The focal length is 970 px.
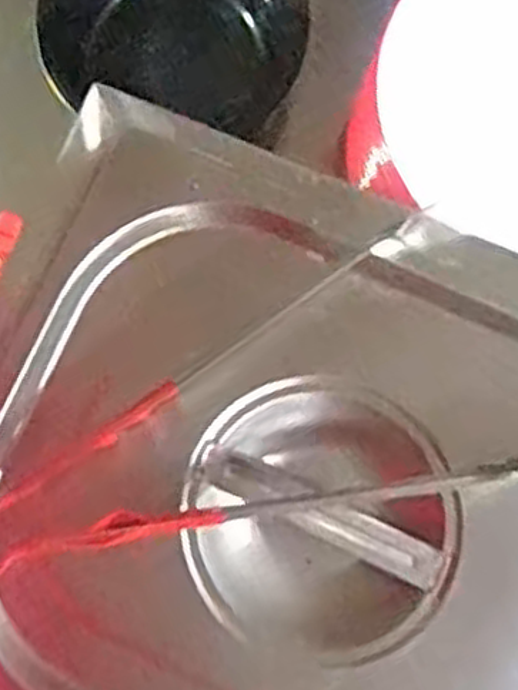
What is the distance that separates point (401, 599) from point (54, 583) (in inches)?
6.12

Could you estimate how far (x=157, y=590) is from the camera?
1.495 ft

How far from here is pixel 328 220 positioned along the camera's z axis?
461mm

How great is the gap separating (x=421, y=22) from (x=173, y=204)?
197 millimetres

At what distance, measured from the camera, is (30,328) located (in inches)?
17.37

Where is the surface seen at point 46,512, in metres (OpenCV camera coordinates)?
(-0.098, 0.076, 0.448)

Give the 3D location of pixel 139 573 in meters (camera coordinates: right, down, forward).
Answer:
(-0.056, 0.104, 0.455)

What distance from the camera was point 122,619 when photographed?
1.482ft

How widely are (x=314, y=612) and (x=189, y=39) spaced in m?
0.424

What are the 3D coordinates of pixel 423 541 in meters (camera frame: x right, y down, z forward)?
(0.072, 0.086, 0.457)

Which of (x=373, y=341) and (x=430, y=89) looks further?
(x=430, y=89)

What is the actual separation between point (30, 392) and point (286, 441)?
12.1 centimetres

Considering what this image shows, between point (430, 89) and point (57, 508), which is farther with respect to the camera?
point (430, 89)

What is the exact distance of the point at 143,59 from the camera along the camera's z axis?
697 millimetres

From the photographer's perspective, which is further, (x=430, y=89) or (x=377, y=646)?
(x=430, y=89)

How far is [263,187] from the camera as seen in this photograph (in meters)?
0.460

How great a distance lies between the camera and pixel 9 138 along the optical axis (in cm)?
69.0

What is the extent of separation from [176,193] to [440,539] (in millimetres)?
197

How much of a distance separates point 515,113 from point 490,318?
152 mm

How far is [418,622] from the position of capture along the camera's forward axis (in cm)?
44.9

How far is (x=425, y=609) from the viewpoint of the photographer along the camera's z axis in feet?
1.481
